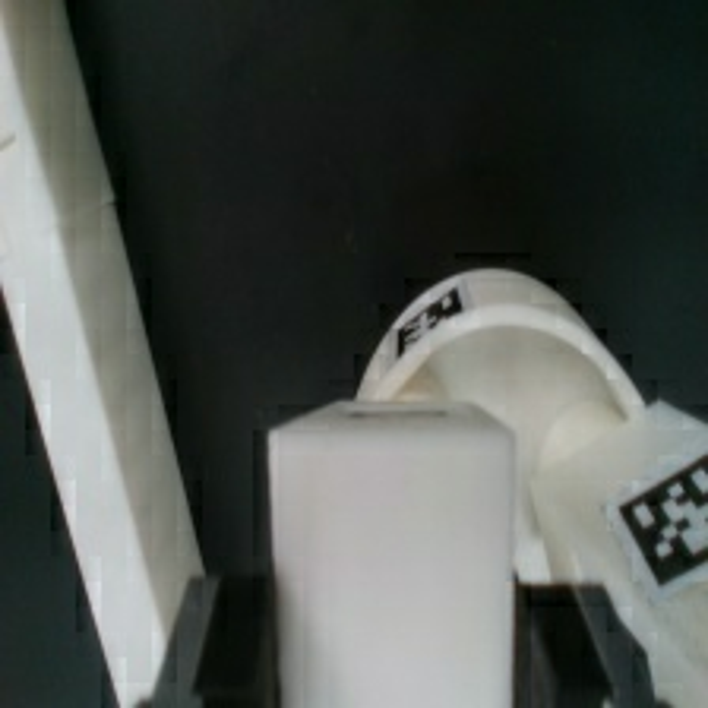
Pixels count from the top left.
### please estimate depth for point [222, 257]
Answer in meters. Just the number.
0.168

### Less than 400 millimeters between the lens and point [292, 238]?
Yes.

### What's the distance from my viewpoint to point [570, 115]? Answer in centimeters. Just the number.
15.3

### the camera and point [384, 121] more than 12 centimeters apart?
Yes.

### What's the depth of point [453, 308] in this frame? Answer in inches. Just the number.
4.8

